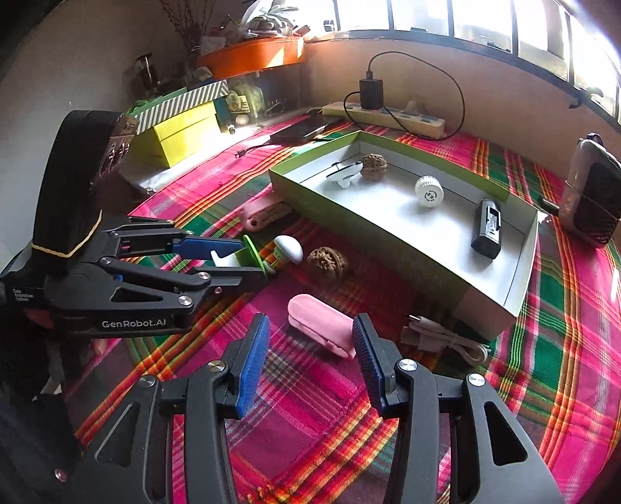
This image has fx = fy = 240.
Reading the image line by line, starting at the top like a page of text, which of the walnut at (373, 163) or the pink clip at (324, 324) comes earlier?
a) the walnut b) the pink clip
a

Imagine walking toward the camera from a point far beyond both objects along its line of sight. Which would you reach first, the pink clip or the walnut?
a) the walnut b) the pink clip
a

